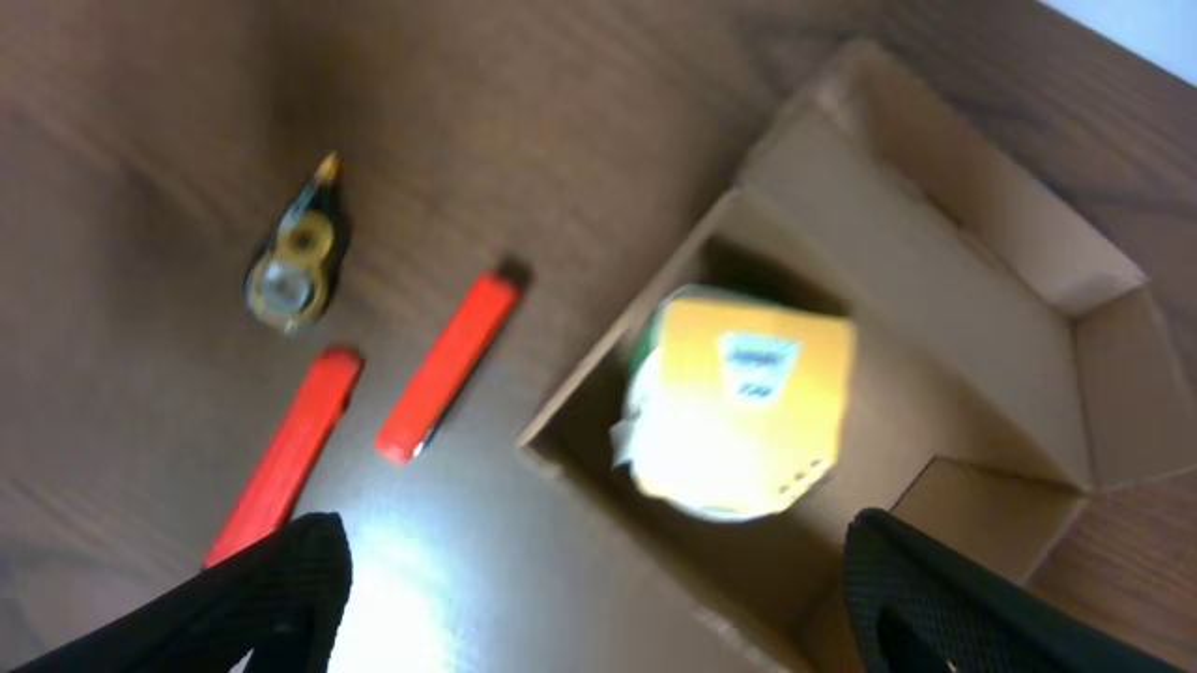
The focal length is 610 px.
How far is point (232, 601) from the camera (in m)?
0.067
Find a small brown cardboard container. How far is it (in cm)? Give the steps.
Location: (1020, 404)
Endpoints: (688, 237), (1045, 553)
Apparent size = √((1045 − 688)² + (553 − 237)²) = 477 px
Physical size ≈ 19.4 cm
Distance = focal length × physical size / apparent size = 610 × 19.4 / 477 = 24.8 cm
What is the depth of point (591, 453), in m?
0.333
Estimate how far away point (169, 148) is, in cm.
33.4
